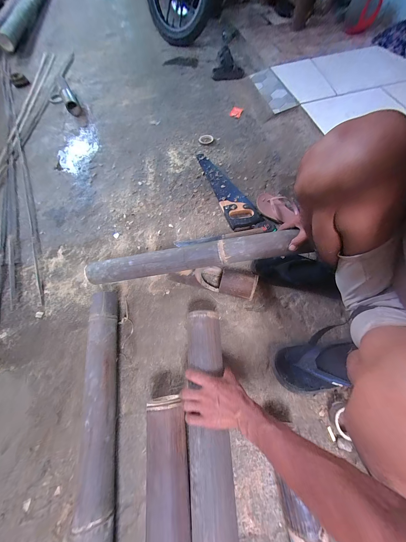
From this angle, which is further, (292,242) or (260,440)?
(292,242)

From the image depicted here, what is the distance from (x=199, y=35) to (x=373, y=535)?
2.049m

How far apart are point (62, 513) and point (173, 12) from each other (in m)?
2.238

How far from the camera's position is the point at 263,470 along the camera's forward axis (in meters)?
0.434

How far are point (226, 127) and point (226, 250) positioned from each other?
2.547ft

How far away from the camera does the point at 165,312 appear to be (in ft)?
1.998

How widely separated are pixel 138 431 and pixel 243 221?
0.673 m

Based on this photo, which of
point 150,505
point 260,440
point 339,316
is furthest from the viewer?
point 339,316

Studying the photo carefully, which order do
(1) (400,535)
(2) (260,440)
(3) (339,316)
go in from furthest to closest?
(3) (339,316), (2) (260,440), (1) (400,535)

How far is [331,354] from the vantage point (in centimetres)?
46.6

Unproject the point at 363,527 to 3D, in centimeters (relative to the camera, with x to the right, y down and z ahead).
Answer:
(16.7, 26.5, 19.7)

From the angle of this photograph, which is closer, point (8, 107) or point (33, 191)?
point (33, 191)

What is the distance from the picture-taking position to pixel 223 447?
1.316ft

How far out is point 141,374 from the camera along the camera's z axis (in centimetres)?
54.3

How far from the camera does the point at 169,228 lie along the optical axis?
0.743 m

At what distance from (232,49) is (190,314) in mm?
1581

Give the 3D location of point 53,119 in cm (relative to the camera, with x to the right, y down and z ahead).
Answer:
(-82.1, -83.7, 108.9)

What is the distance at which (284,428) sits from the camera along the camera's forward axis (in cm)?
32.4

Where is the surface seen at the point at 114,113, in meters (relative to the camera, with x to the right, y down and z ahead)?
(-0.476, -0.859, 1.062)

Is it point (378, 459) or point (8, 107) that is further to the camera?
point (8, 107)

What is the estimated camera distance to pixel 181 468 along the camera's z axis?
40.1 centimetres

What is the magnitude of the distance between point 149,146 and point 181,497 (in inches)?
47.07

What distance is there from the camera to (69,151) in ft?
3.152
